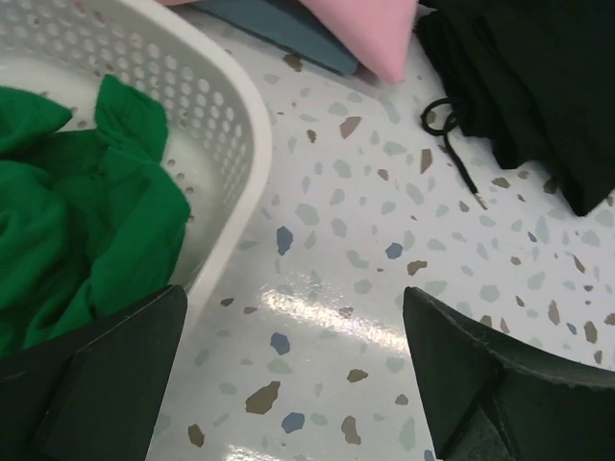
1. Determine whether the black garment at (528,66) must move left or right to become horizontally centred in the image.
Left
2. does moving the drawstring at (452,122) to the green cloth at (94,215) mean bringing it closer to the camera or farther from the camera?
Closer
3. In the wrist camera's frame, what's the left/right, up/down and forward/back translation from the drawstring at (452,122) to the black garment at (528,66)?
Right by 0.056 m; up by 0.040 m; back by 0.027 m
